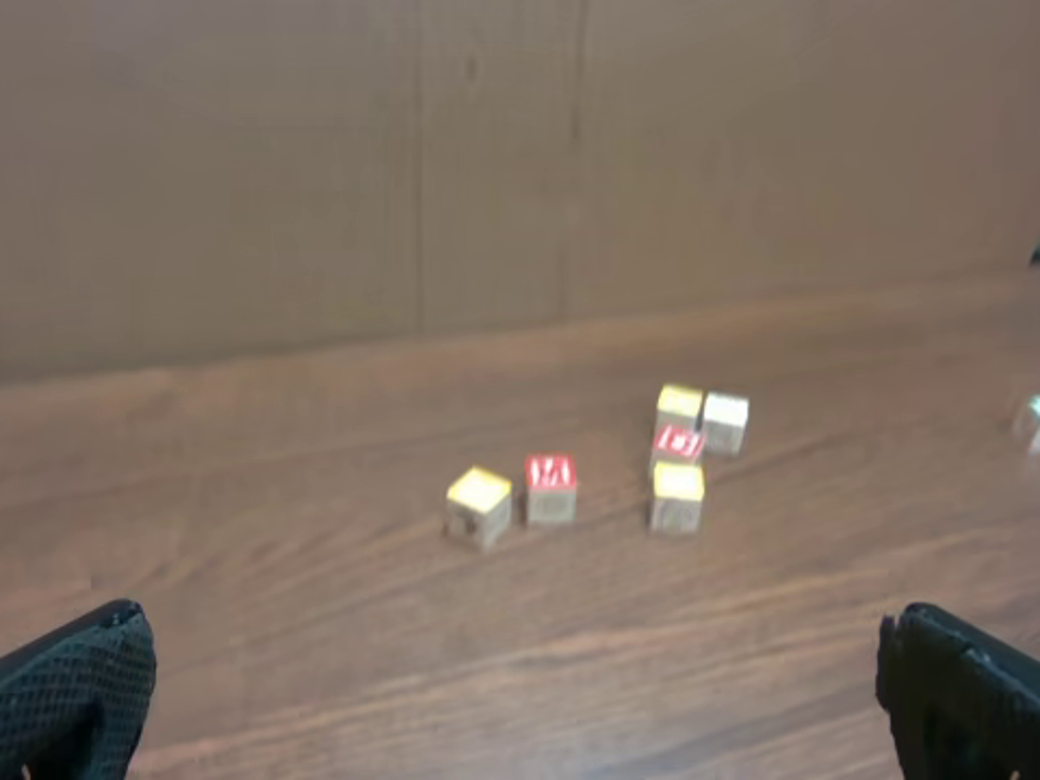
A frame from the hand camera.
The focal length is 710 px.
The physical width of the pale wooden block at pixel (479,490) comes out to 0.037 meters.
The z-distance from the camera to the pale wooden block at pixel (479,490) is 0.435 meters.
